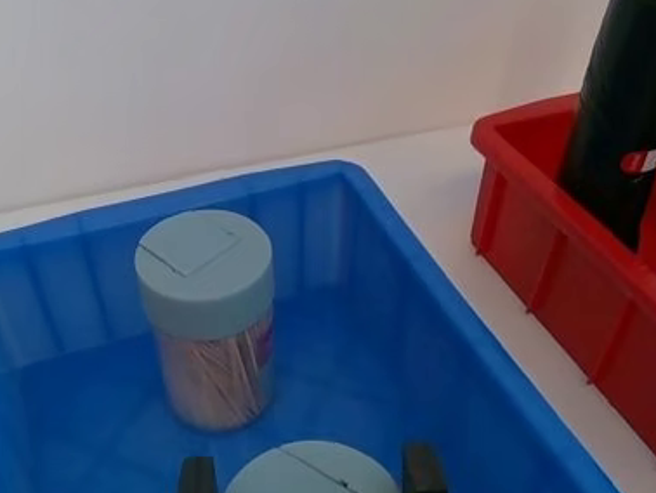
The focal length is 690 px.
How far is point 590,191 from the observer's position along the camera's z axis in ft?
0.97

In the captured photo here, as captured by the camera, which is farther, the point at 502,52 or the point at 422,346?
the point at 502,52

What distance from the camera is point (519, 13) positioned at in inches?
17.16

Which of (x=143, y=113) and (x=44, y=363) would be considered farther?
(x=143, y=113)

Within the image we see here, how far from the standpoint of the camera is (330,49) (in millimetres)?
400

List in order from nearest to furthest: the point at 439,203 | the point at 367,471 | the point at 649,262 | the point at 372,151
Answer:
the point at 367,471 < the point at 649,262 < the point at 439,203 < the point at 372,151

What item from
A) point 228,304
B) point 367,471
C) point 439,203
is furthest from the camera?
point 439,203

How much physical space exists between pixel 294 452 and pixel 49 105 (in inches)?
10.08

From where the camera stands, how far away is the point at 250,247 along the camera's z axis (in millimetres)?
237

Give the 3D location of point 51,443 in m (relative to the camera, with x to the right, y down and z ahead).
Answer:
(-0.110, 0.078, 0.264)

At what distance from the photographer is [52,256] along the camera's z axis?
0.869 feet

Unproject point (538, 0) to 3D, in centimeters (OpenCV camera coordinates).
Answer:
(13.1, -15.3, 43.6)

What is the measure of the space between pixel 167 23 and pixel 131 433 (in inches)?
8.20

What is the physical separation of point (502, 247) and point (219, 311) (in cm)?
18.2

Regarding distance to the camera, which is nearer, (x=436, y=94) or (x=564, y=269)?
(x=564, y=269)

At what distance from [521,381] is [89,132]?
0.27m

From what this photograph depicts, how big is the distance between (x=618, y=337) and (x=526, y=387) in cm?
9.0

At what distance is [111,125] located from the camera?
1.234 feet

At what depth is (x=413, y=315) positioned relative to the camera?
10.39 inches

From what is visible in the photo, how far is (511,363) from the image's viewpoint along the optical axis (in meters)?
0.22

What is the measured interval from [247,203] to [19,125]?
0.501ft

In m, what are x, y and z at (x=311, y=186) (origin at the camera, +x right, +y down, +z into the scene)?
(-0.008, -0.026, 0.300)

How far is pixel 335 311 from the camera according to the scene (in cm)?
32.8
